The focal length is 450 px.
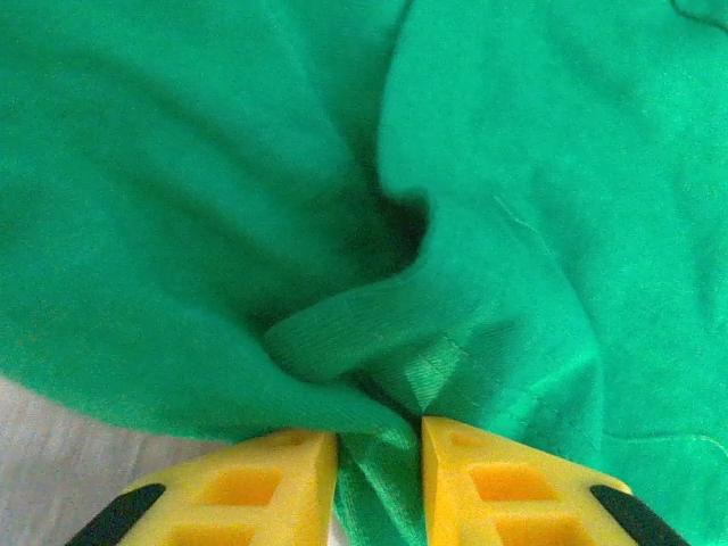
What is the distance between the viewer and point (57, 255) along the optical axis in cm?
7.4

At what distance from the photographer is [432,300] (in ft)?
0.276

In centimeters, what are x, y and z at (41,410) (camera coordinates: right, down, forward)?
(-5.6, 2.3, 7.6)

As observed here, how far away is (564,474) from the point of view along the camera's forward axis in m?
0.065

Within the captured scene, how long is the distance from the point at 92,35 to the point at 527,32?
9.9cm

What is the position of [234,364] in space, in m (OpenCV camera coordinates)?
(-0.023, 0.016, 0.078)

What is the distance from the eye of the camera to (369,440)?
0.084m

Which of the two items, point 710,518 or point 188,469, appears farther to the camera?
point 710,518

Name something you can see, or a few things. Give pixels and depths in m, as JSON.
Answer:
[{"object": "green shirt", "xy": [513, 171], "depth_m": 0.107}]

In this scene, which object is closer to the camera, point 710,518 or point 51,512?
point 51,512

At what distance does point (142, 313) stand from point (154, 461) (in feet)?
0.091

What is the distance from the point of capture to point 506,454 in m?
0.072

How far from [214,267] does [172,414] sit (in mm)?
27

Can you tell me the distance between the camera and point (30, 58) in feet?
0.260

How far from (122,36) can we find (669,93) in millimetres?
134

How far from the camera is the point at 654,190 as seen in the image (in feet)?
0.387

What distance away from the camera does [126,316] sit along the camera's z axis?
76 mm
